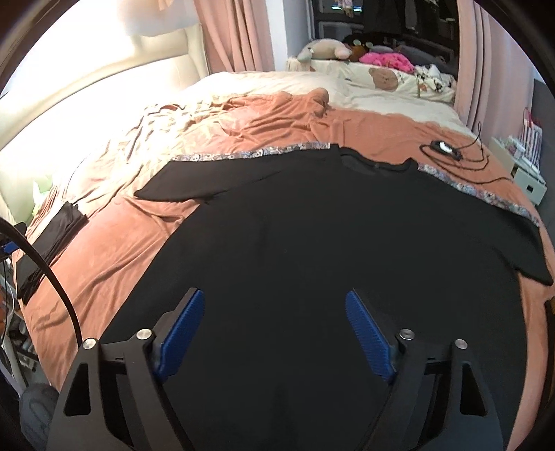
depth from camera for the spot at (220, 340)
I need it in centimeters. 20.2 centimeters or so.
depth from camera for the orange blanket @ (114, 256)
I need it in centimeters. 30.3 centimeters or so.
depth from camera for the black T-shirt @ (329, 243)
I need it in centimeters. 28.1 centimeters or so.
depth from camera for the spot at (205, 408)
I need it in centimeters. 15.0 centimeters or so.
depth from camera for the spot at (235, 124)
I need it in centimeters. 63.0 centimeters or so.
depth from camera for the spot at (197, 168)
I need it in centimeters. 48.5 centimeters or so.
